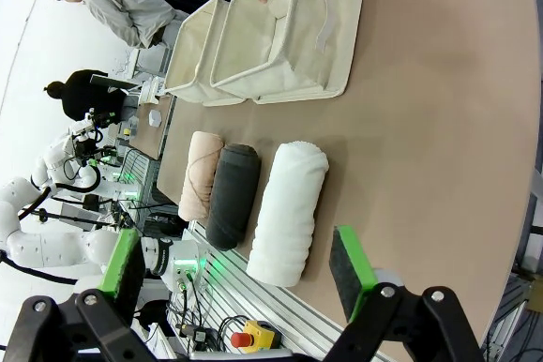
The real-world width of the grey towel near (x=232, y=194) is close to 8.3 centimetres.
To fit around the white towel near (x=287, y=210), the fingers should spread 8.0 centimetres.
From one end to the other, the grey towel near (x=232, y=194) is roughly 21.1 centimetres.
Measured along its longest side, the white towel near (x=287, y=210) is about 21.4 centimetres.
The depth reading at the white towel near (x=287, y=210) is 47.1 centimetres.
